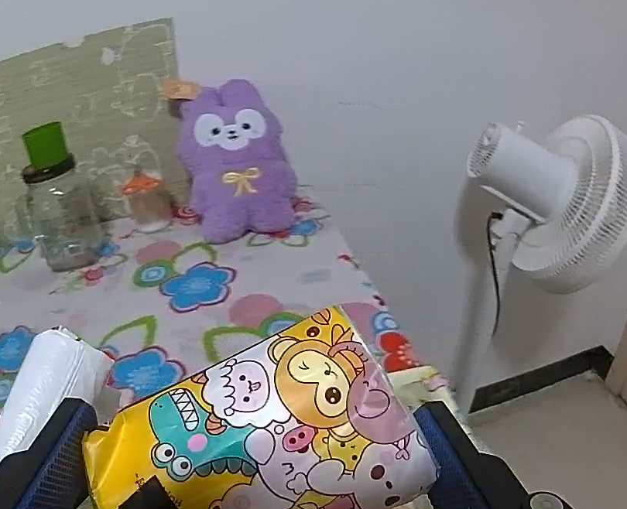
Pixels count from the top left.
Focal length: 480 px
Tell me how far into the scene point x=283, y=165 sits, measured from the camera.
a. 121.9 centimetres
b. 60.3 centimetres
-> b
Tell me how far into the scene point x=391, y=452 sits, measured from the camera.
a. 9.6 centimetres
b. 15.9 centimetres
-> a
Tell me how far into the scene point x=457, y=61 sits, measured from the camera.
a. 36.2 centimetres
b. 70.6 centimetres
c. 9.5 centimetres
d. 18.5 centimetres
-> b
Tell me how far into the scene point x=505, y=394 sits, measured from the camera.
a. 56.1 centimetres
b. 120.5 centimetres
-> b
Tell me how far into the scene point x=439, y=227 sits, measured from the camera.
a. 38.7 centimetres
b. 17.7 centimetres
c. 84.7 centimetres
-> c
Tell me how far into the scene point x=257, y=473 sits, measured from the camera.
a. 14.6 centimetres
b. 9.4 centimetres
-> b
